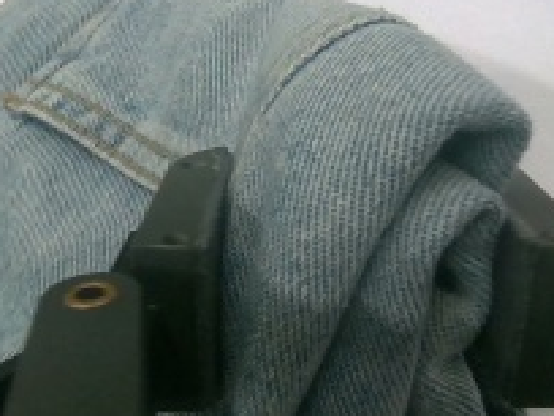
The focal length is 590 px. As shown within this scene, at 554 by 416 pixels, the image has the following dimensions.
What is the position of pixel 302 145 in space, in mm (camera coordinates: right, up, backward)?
(4, 9, -86)

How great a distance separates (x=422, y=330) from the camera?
0.086 meters

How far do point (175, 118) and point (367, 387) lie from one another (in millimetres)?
68

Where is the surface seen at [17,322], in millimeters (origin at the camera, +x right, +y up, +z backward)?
(-49, -22, -113)

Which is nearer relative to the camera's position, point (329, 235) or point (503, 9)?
point (329, 235)

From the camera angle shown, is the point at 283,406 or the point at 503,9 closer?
the point at 283,406

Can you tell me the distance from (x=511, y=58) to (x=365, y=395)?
0.355ft

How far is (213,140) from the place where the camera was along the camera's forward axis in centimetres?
11.6

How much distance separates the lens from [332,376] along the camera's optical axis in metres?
0.087

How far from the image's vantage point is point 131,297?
2.85 inches

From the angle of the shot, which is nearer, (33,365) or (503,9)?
(33,365)

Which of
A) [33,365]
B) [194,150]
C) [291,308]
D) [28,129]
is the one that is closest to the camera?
[33,365]

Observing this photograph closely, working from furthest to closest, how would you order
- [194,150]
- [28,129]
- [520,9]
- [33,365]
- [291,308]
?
[520,9] > [28,129] > [194,150] > [291,308] > [33,365]

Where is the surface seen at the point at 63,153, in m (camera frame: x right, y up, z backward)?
(-0.047, 0.012, -0.132)

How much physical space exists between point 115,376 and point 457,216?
0.051 metres

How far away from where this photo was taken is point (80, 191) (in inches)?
4.90

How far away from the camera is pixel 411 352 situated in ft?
0.278

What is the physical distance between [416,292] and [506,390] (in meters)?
0.019

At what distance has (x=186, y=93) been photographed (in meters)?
0.123

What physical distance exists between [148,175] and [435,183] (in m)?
0.059

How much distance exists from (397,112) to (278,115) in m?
0.019

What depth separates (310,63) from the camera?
93 mm

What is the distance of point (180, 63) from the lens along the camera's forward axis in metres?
0.129
